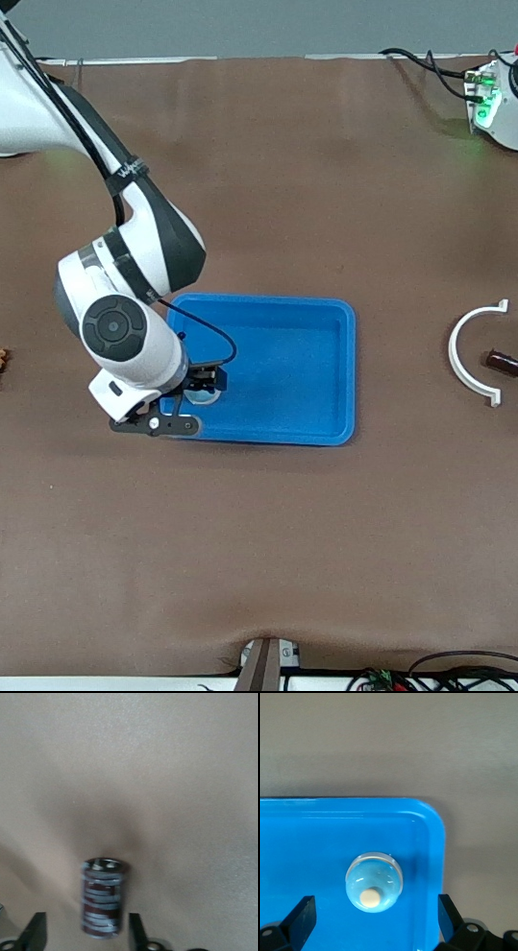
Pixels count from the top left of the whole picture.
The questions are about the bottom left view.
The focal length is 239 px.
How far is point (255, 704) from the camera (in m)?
0.127
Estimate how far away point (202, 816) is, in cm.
14.8
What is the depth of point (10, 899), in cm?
19.1
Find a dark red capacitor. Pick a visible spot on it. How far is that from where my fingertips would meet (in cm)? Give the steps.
Where the fingertips would meet: at (86, 933), depth ≈ 16.4 cm
Dark red capacitor: at (103, 897), depth ≈ 14.8 cm
Ahead = object depth − fingertip depth = 14.8 − 16.4 = -1.6 cm
Right of the fingertips ≈ 1.1 cm
Down from the fingertips ≈ -2.8 cm
Distance = √(ahead² + right² + down²) = √((-1.6)² + 1.1² + (-2.8)²) = 3.4 cm
